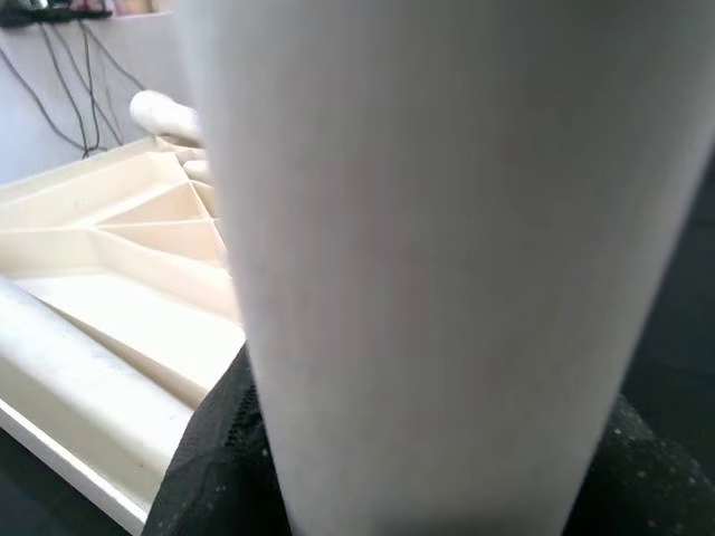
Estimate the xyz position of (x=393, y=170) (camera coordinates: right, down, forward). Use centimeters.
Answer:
(0.4, -0.9, 4.2)

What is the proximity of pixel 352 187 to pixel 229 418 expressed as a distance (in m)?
0.039

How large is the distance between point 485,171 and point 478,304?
0.014 m

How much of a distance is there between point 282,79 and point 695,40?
0.035m

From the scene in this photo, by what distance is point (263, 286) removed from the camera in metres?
0.054

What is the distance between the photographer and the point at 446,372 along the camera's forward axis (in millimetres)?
51

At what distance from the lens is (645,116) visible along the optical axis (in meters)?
0.040

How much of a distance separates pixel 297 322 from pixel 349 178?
1.9 cm

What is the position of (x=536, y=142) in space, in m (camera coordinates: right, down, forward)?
(0.016, -0.011, 0.040)

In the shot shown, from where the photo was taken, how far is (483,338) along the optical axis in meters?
0.048

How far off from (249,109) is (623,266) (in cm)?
4.1

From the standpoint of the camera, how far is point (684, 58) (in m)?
0.038

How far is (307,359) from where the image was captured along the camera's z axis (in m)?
0.055

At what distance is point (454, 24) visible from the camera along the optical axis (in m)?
0.036

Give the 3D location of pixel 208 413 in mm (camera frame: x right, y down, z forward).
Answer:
(-21, 21, 64)

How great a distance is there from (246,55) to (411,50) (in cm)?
1.6

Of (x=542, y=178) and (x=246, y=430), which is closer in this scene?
(x=542, y=178)

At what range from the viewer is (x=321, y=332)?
0.052m

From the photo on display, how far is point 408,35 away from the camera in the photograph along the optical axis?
1.46 inches
